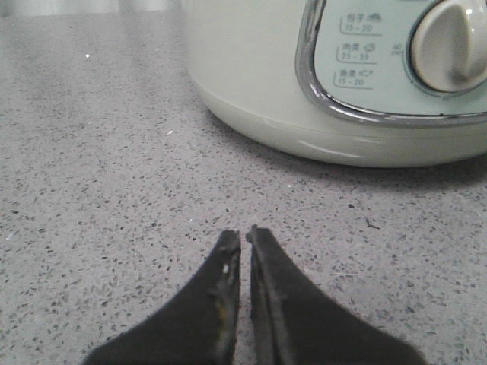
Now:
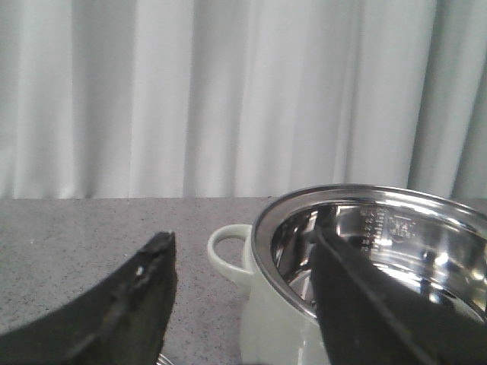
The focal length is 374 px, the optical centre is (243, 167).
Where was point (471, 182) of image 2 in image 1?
out of view
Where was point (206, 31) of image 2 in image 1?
out of view
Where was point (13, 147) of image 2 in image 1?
out of view
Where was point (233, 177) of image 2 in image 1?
out of view
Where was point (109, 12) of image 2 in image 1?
out of view
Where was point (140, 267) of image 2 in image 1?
on the gripper
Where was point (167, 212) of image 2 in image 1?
[101, 20]
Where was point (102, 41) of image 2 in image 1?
out of view
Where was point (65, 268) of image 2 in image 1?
out of view
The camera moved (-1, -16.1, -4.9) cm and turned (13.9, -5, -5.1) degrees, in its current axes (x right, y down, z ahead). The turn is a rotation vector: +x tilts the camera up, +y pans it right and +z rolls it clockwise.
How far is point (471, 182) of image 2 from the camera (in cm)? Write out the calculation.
In image 1: out of view, so can't triangulate
Estimated depth ≈ 70.8 cm
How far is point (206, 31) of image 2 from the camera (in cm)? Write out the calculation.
In image 1: out of view, so can't triangulate
Estimated depth ≈ 59.6 cm
